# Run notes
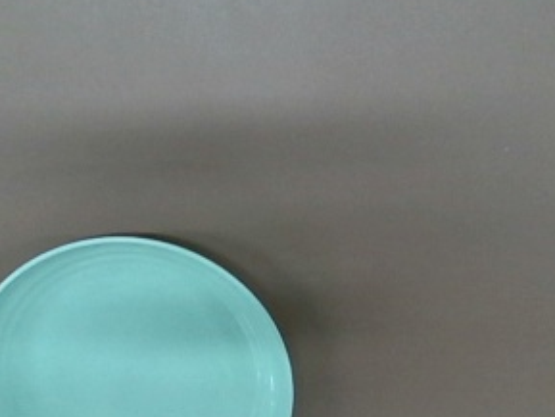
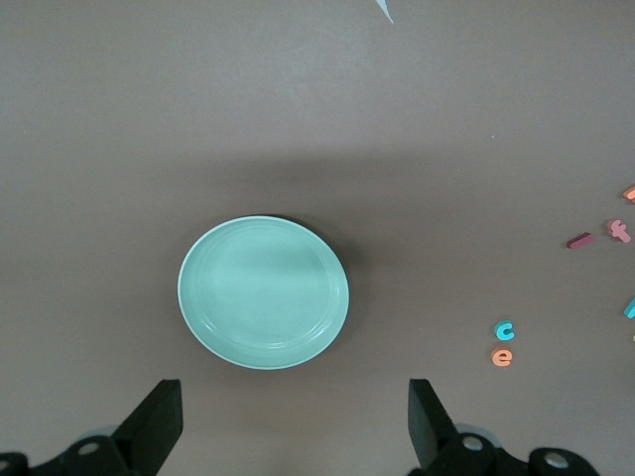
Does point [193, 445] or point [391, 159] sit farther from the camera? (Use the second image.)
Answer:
point [193, 445]
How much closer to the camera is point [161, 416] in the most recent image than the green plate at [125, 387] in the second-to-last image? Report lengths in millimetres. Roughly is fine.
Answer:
324 mm
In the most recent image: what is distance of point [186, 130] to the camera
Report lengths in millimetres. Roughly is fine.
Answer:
around 410 mm
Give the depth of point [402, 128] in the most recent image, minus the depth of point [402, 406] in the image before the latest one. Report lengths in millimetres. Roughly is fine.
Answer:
-62 mm
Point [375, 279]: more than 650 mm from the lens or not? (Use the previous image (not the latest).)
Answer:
no
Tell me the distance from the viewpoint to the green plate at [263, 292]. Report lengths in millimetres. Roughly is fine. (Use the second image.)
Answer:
around 468 mm
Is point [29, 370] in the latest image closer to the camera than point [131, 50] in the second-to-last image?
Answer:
no
